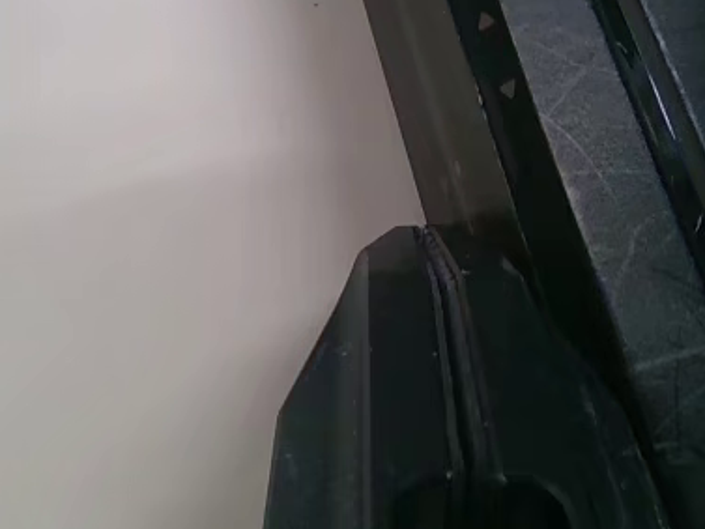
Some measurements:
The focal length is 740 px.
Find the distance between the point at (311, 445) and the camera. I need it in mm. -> About 62 mm
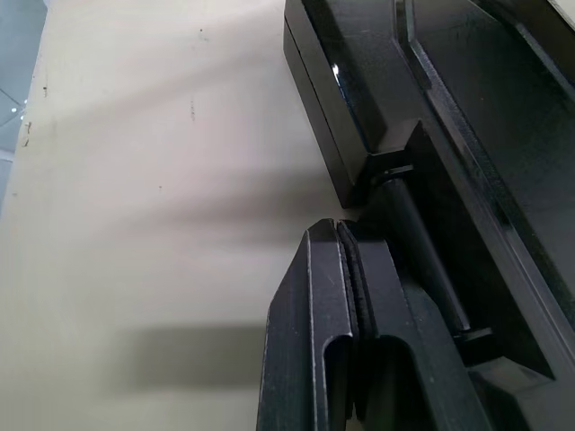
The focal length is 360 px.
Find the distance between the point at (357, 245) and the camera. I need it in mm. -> About 77 mm
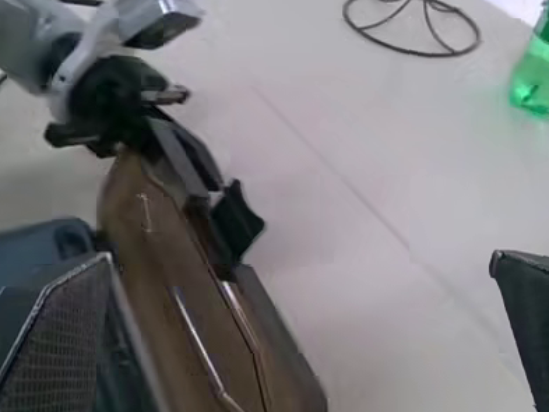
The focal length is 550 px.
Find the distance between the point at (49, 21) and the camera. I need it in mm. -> About 330 mm
